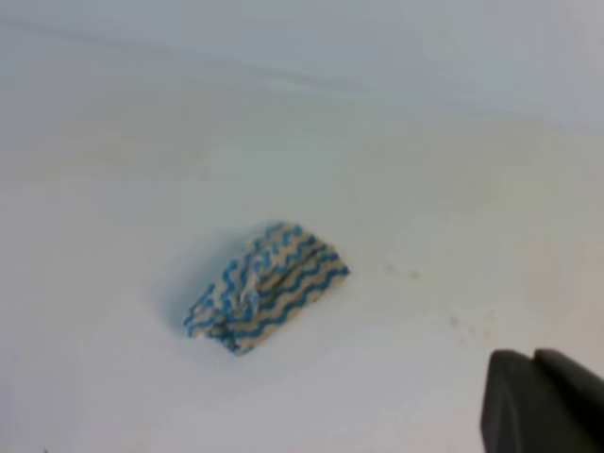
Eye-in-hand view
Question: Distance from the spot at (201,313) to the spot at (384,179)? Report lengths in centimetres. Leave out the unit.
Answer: 21.3

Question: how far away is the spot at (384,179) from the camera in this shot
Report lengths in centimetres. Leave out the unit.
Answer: 51.6

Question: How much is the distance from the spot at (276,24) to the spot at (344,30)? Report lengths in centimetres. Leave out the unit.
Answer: 6.6

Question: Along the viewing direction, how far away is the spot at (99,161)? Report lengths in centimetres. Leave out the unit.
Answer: 51.4

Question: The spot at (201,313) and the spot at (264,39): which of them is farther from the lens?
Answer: spot at (264,39)

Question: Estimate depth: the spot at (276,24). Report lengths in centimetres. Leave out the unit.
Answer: 54.5

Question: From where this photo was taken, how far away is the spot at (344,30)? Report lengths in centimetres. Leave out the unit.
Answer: 53.3

